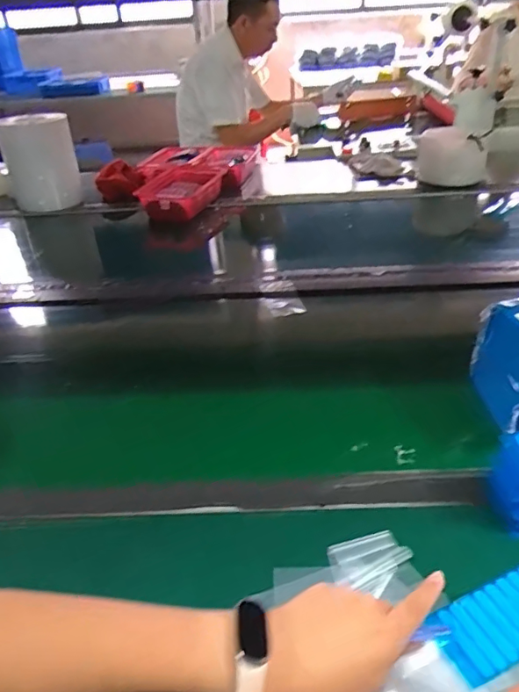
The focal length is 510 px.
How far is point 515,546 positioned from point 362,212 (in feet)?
3.414

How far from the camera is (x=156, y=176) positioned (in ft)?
4.152

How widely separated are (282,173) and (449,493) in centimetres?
133.0

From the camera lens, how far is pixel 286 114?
188.4 centimetres

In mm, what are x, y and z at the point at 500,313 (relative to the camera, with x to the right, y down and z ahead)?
(255, -35, 540)

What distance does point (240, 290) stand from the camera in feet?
2.820

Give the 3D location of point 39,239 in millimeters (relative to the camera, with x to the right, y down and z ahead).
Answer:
(-553, -267, 1278)

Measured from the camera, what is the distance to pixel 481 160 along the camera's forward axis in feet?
4.098

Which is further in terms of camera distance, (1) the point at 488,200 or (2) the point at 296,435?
(1) the point at 488,200

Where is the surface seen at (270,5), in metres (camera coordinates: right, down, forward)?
(0.035, -1.063, 1.618)

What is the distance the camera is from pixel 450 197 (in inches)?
50.88

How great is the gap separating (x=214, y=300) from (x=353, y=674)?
62.7 cm

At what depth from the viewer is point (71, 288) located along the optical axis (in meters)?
0.893

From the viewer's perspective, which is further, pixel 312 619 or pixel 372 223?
pixel 372 223

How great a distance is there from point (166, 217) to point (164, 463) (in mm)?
677

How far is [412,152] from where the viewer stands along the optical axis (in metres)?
1.542

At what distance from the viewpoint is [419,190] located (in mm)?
1326

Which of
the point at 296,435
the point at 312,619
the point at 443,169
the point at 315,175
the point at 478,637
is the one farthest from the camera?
the point at 315,175

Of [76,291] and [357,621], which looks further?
[76,291]

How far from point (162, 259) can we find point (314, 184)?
63.8 cm

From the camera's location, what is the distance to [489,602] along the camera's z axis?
397 mm

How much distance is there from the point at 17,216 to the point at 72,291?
1.546 feet

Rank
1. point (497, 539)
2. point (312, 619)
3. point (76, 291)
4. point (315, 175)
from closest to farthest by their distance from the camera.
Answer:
point (312, 619) → point (497, 539) → point (76, 291) → point (315, 175)
